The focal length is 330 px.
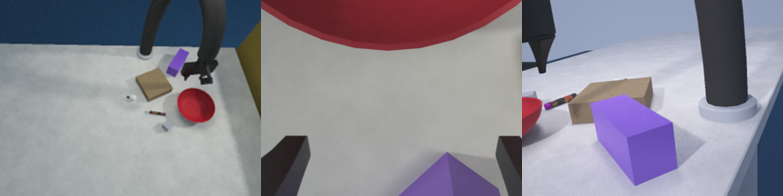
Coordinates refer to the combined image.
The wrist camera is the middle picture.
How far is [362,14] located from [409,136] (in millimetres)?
97

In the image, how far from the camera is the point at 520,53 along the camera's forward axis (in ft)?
0.626

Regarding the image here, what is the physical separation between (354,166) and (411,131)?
51 mm

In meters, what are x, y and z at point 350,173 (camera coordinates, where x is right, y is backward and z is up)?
(-0.030, -0.242, -0.055)

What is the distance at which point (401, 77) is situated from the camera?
0.203 meters

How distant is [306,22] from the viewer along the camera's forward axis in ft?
0.476

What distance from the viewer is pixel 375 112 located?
21.6 centimetres

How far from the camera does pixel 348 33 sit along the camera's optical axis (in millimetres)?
148

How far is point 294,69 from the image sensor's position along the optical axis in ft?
0.673

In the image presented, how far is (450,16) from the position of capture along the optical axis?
149mm

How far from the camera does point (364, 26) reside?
154mm

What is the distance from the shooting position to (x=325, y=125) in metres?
0.223

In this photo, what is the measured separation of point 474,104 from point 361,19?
0.313ft

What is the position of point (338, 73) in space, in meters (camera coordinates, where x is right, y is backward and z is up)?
(-0.032, -0.205, 0.015)

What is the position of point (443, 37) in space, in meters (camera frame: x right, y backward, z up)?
(0.023, -0.142, 0.027)
